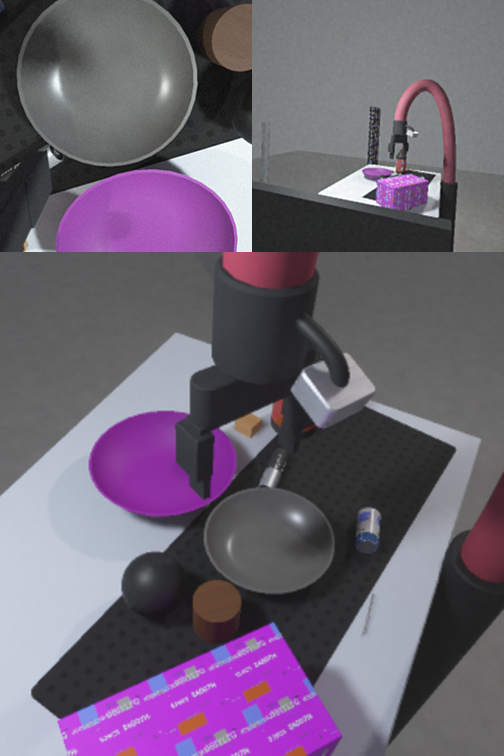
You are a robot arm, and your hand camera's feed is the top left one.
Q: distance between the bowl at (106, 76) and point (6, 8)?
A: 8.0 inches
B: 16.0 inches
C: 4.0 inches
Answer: C
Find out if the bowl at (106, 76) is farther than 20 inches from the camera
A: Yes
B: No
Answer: B
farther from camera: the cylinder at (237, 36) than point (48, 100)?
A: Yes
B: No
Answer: B
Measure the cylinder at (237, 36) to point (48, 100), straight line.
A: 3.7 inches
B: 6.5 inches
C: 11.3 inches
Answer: B
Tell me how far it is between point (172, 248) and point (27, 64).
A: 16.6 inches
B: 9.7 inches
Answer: B
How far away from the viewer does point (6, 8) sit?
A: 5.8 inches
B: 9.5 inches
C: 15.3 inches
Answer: B
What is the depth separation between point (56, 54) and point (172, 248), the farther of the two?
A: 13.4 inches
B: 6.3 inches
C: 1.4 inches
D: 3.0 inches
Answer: D
